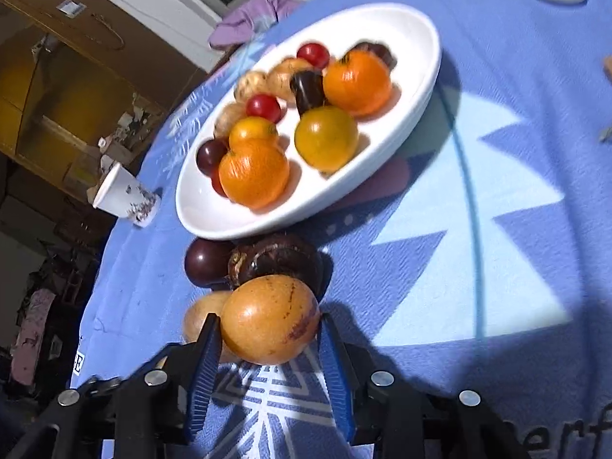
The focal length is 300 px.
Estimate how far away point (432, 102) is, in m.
0.156
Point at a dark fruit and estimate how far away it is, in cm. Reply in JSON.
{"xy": [276, 260], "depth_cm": 14.4}
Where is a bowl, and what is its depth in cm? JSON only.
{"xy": [415, 73], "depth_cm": 16.0}
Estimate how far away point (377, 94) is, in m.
0.158
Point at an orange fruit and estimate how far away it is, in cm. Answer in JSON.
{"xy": [269, 317], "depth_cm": 10.8}
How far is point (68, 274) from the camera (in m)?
2.865
